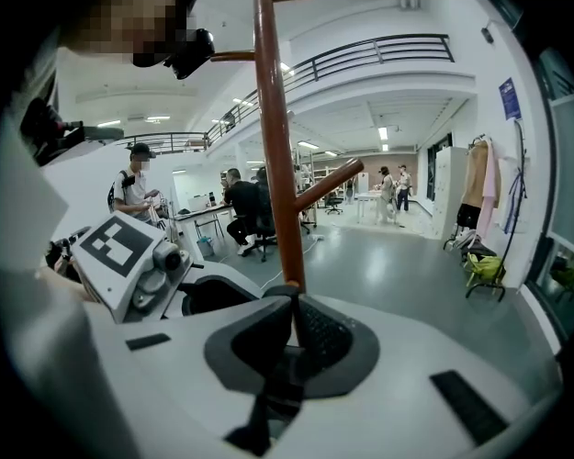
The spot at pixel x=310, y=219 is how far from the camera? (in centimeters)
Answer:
Estimated at 327.9 cm.
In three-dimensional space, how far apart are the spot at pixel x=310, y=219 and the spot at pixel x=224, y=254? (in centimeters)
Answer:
It's about 204.7 cm.
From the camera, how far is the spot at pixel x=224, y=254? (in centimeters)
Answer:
It's 225.6 cm away.
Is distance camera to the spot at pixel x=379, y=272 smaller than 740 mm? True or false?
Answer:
False
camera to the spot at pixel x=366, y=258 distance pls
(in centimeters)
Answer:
About 174.7 cm from the camera.
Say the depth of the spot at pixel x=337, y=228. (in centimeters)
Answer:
I'd say 303.2 cm.
